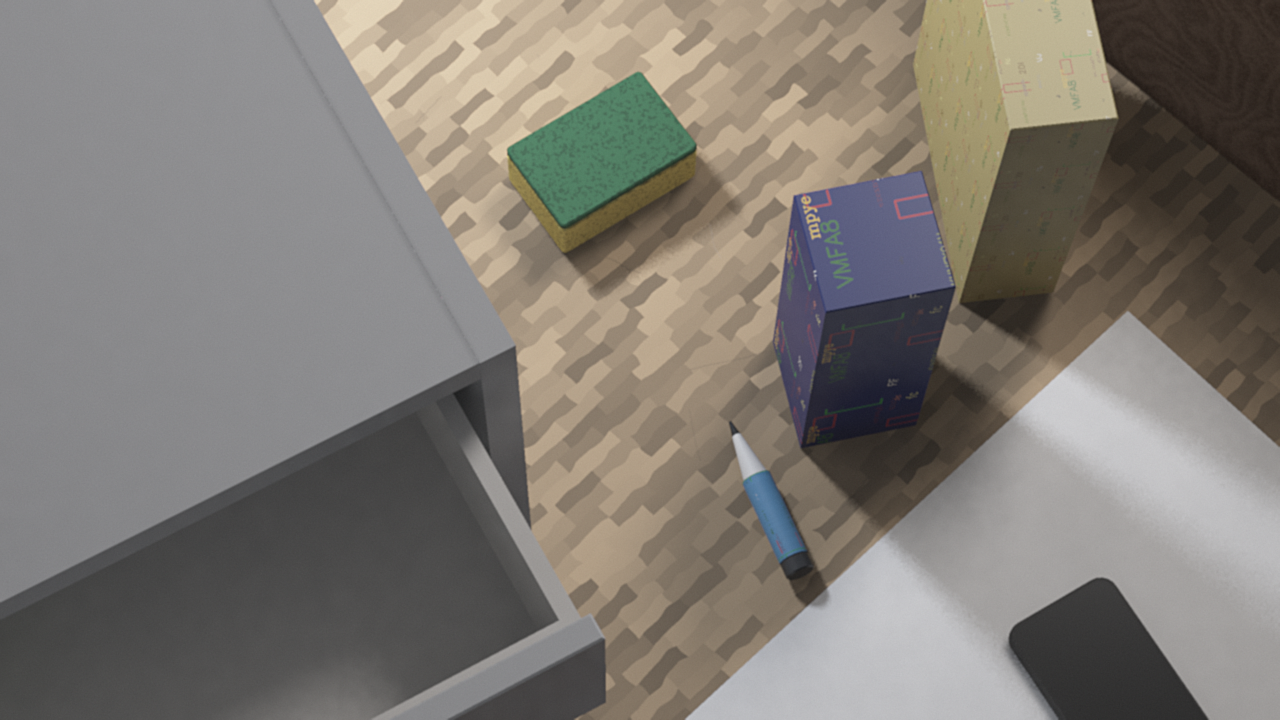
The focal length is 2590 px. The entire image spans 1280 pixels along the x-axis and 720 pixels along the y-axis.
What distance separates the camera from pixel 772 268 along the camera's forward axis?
61.73 inches

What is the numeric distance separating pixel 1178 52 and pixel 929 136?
19.5 centimetres

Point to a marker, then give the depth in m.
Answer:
(772, 511), 1.488 m

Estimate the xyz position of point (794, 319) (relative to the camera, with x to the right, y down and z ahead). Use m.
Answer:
(0.086, -0.023, 1.448)

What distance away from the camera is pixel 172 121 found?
107.7cm

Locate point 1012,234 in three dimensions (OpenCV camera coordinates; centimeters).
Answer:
(21.3, -7.2, 147.9)

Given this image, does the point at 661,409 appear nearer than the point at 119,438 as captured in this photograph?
No

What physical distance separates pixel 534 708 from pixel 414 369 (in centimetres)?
14.5

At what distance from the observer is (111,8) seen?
1.098 meters

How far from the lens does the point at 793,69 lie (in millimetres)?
1622

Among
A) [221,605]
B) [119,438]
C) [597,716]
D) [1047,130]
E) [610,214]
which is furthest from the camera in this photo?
[610,214]

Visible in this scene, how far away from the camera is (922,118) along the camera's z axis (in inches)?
63.37

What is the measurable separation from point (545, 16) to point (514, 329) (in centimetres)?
21.7

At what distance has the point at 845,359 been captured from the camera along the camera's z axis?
55.44 inches

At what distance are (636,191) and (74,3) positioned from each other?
518 mm

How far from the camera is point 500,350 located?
3.402 ft

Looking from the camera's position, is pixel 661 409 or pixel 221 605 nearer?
pixel 221 605

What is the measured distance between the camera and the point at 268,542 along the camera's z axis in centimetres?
112.0
